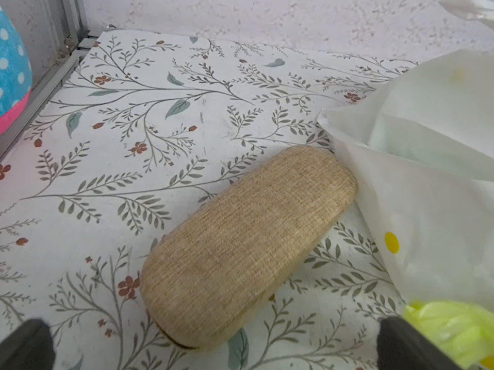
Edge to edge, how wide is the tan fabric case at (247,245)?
5.6cm.

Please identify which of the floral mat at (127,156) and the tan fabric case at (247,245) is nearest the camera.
The tan fabric case.

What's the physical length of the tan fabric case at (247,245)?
14.7cm.

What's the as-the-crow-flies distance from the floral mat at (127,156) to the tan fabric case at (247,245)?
13.1cm.

